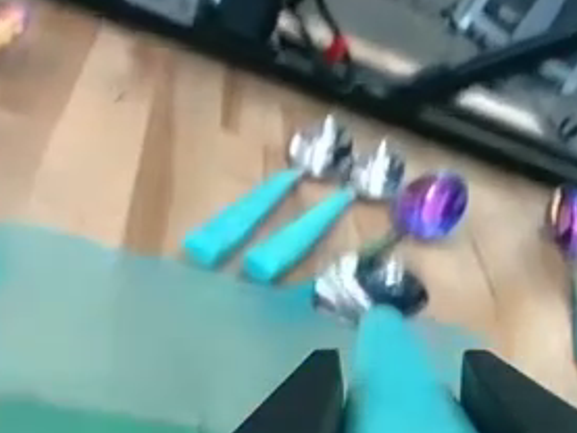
Is the point at (x=148, y=17) nearer to the camera than the point at (x=538, y=352), or the other way round?
Answer:
the point at (x=538, y=352)
Along the viewing direction, how far away is the point at (x=536, y=148)? Answer in cm.
Answer:
60.6 centimeters
Is the point at (x=375, y=65) more distant from the camera than 30 centimeters? Yes or no?
Answer:
yes
If you measured straight from the point at (x=251, y=307) to the point at (x=536, y=148) with a ruler, what would you get? Answer in cm.
Answer:
39.6 centimeters
Determine the distance from the point at (x=375, y=65) to the point at (x=538, y=352). Answer in cm.
Answer:
30.0 centimeters
Could you check if the point at (x=90, y=398) is closer to the camera than 60 centimeters? Yes or no?
Answer:
yes
From the point at (x=90, y=398), how far is the point at (x=148, y=17)? Answer in cm.
Answer:
32.2 centimeters
Between the point at (x=251, y=307) and the point at (x=194, y=415), what's closest to the camera?
Answer:
the point at (x=194, y=415)
